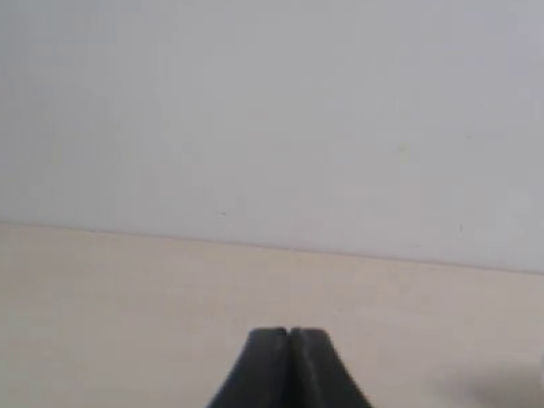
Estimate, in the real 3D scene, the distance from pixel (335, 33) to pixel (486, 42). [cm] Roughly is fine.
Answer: 14 centimeters
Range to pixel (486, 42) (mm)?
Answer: 635 millimeters
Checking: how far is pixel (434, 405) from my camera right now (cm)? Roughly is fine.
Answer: 49 centimeters
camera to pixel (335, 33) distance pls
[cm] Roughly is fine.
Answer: 63 centimeters
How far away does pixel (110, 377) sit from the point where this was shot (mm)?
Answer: 488 millimeters
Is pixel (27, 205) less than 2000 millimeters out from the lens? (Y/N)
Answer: Y
